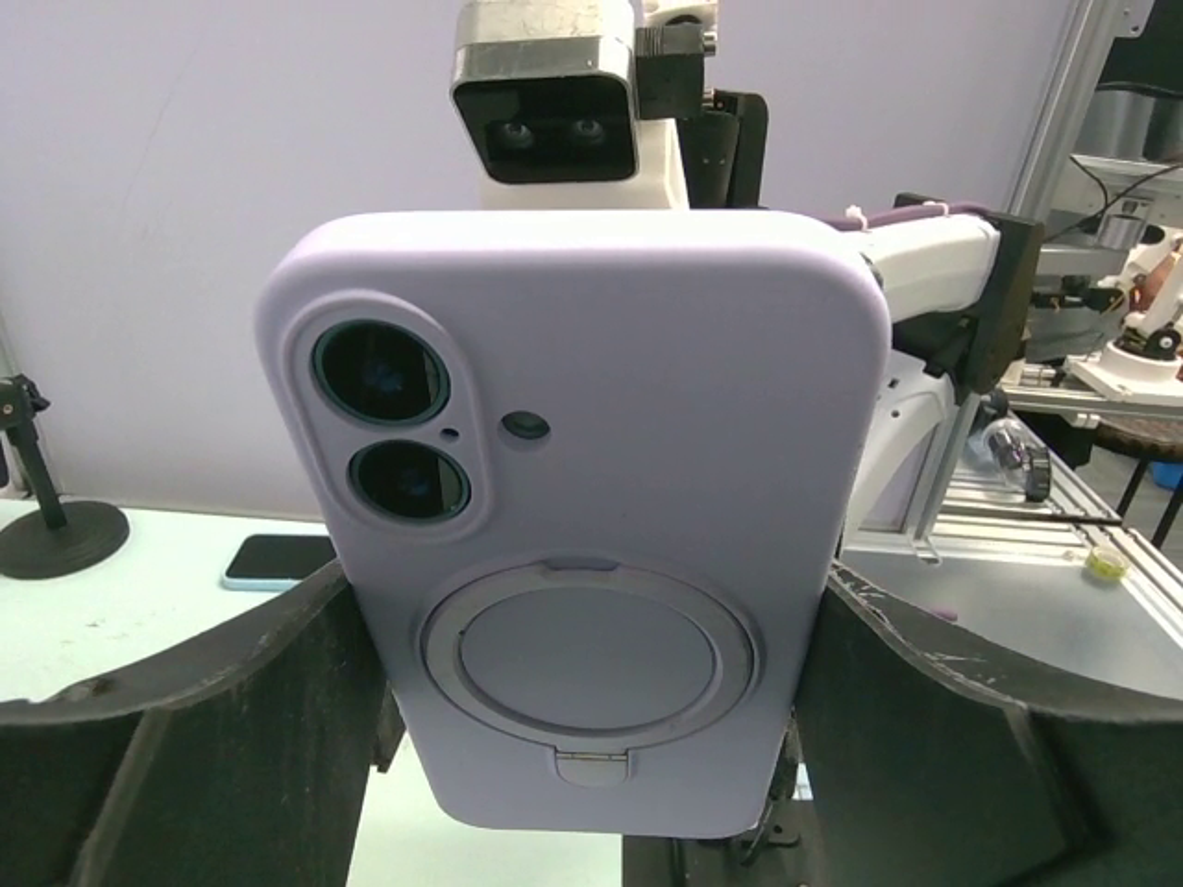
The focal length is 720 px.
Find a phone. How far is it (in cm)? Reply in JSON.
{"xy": [577, 429], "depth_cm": 9.4}
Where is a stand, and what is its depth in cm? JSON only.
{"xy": [60, 540], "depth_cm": 69.8}
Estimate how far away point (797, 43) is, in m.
0.621
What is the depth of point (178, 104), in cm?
64.4
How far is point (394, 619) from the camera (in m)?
0.121
